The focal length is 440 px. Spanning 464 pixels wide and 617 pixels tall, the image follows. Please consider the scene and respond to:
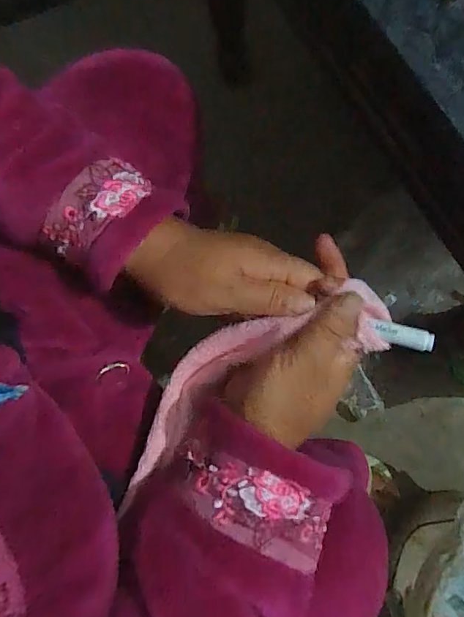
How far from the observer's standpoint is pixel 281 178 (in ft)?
3.628

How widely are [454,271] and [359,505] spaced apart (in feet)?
1.719

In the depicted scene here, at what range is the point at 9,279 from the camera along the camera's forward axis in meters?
0.311

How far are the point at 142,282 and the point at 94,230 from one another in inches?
1.69

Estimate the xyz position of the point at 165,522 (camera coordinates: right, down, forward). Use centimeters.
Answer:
(-3.0, 11.2, 27.7)

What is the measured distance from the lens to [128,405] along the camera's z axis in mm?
336

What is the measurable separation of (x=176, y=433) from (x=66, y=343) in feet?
0.305

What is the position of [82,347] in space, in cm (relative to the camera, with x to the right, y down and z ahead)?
(-9.1, 1.8, 31.7)

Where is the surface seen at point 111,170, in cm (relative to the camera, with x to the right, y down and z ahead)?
(-7.3, -9.4, 28.9)

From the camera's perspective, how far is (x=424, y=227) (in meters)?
0.750

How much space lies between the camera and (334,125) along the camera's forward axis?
3.165ft

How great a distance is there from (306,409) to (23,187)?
0.707 ft

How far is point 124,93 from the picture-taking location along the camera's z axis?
41.6cm

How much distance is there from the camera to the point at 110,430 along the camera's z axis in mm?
325

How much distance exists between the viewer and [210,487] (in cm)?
27.4

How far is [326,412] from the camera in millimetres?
271
